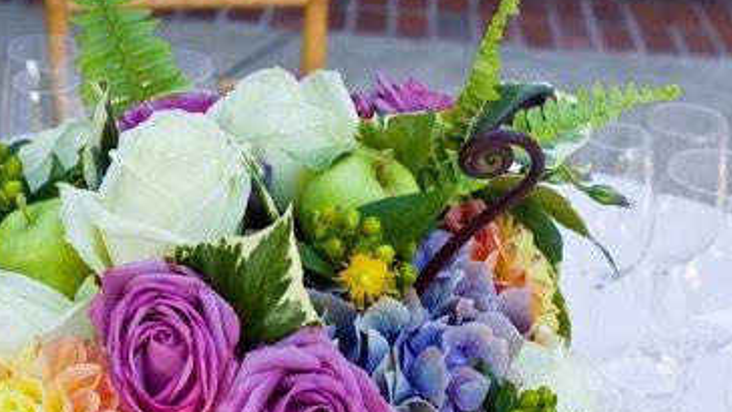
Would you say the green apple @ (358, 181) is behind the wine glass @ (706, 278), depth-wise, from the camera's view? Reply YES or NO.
NO

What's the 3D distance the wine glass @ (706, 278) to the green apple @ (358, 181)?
348 millimetres

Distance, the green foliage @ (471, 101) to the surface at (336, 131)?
58 millimetres

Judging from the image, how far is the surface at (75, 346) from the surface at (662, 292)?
417 millimetres

